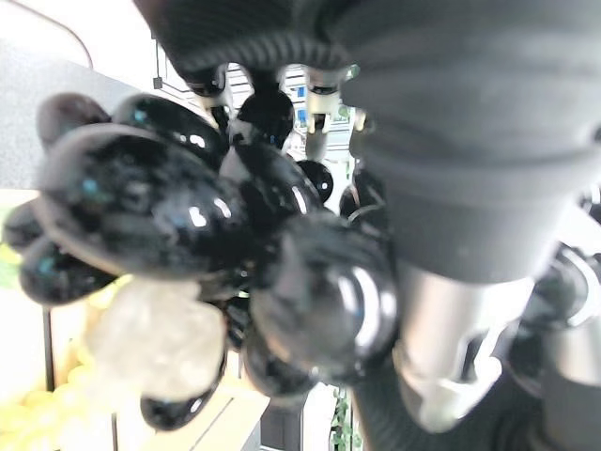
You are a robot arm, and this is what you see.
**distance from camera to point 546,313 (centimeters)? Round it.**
9

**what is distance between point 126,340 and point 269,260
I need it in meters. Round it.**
0.05

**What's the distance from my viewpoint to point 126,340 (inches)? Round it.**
3

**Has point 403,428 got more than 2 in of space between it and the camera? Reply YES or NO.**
YES

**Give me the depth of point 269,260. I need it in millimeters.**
75

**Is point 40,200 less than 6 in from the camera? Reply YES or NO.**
YES

